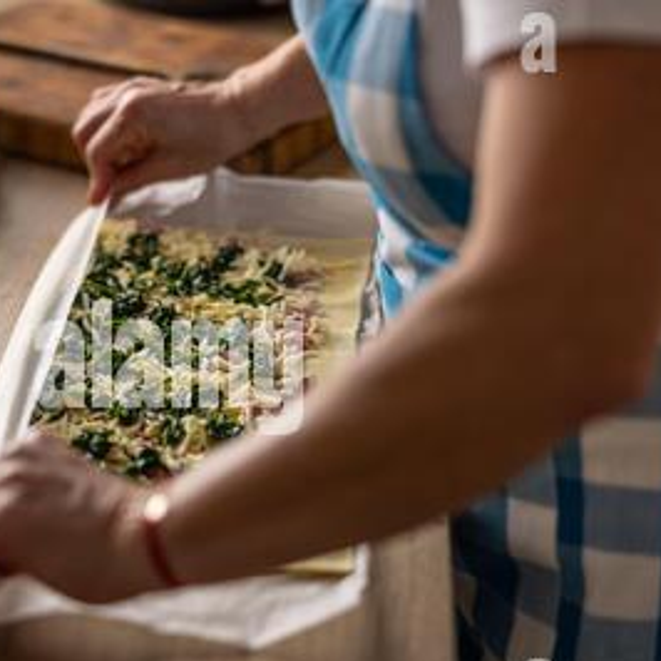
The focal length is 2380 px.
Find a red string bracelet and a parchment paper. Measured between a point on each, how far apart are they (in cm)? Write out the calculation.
Red string bracelet: at (155, 537), depth ≈ 127.5 cm
Parchment paper: at (31, 364), depth ≈ 159.2 cm
Difference across the image ≈ 13.0 cm
Depth difference = 159.2 − 127.5 = 31.7 cm
Straight-line distance = √(difference across the image² + depth difference²) = √(13.0² + 31.7²) = 34.3 cm
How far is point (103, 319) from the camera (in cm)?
164.6
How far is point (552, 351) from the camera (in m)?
1.18
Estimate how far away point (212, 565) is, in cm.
127.1
